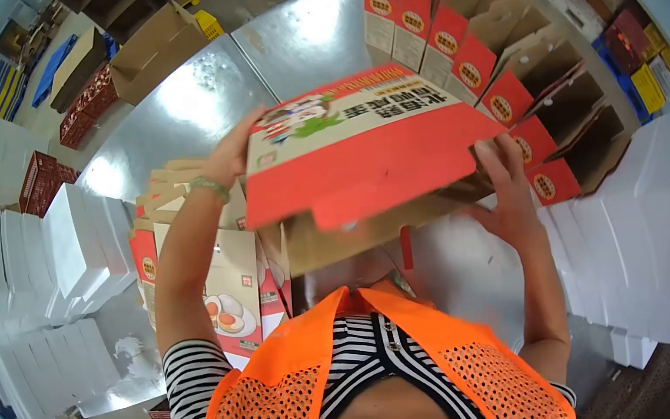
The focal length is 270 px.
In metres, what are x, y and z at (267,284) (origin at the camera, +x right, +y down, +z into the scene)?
(-0.134, 0.152, 0.509)

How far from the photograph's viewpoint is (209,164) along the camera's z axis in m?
0.391

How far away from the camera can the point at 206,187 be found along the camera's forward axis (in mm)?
366

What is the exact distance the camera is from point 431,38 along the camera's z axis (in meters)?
0.489

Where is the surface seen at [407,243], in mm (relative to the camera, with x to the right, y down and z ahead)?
(165, 78, 591)

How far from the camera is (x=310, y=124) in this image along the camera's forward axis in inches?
13.68

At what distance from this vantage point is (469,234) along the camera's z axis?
0.582 m

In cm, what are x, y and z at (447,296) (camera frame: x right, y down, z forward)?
(26.7, 20.9, 57.4)

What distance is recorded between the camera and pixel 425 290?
0.585m

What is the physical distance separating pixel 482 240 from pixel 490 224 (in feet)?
1.075

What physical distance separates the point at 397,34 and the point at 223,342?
85.6cm

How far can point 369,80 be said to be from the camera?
401mm

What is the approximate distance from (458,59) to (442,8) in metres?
0.115

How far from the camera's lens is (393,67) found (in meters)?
0.418

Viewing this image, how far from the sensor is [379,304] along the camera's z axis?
0.303m

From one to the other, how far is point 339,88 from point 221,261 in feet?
1.321

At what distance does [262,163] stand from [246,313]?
35.3 centimetres

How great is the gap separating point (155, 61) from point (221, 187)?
1147 millimetres
